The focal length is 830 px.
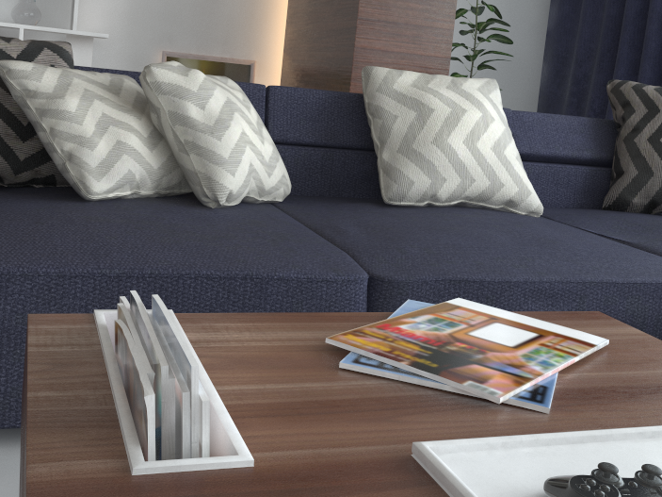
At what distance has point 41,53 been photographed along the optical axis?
6.66 ft

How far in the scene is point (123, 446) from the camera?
2.23 feet

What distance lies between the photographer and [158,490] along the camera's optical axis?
2.04 feet

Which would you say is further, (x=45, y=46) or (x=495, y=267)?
(x=45, y=46)

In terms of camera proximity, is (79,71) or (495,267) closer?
(495,267)

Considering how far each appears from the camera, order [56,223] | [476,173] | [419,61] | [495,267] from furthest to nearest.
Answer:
[419,61], [476,173], [495,267], [56,223]

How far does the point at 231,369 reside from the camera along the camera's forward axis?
0.87 m

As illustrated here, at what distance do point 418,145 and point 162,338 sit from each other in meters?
1.54

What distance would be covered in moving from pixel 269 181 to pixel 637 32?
2829 mm

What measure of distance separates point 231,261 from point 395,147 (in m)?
0.89

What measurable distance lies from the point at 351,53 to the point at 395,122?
1235 millimetres

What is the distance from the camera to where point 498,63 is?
4804 mm

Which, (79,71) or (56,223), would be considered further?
(79,71)

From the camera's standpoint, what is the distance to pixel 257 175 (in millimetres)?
2060

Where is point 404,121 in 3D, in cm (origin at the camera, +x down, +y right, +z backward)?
(-35, 20, -229)

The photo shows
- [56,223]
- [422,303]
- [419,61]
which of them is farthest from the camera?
[419,61]

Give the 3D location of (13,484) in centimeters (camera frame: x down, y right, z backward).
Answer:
(35, -47, -129)

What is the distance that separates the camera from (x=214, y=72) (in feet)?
14.3

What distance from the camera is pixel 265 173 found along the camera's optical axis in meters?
2.09

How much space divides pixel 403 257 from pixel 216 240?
376 millimetres

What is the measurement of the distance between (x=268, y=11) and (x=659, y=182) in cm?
251

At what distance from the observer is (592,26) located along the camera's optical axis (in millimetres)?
4468

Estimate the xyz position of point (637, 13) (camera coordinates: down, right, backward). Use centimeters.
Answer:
(-119, 157, -412)
